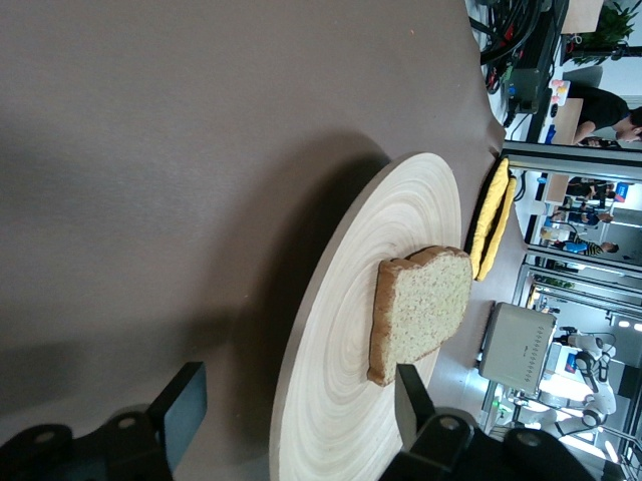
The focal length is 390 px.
The approach-axis offset between the TCP and the bread is 20.2 centimeters.
Centering the tool tip on the bread calls for a sideways translation of 10.3 centimeters right.
